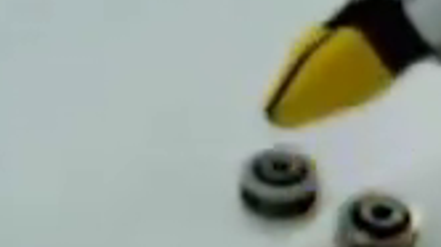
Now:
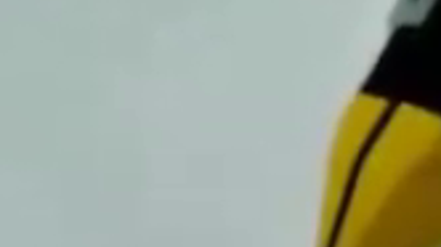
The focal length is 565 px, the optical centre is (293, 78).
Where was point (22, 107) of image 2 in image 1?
[158, 55]
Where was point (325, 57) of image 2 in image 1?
hidden
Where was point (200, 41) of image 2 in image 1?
[276, 42]
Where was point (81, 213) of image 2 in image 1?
[187, 112]
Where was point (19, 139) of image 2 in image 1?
[155, 71]
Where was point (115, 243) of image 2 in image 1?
[203, 127]
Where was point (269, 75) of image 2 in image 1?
hidden
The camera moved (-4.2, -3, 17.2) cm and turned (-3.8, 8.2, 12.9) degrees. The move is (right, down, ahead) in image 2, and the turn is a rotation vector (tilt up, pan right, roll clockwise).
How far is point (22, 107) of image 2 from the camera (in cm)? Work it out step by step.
Same point in image 1: (158, 55)
Lens distortion: too large to triangulate
Estimated depth ≈ 25.9 cm
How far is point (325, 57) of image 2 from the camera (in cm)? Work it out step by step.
Same point in image 1: hidden, so can't triangulate
Estimated depth ≈ 27.3 cm
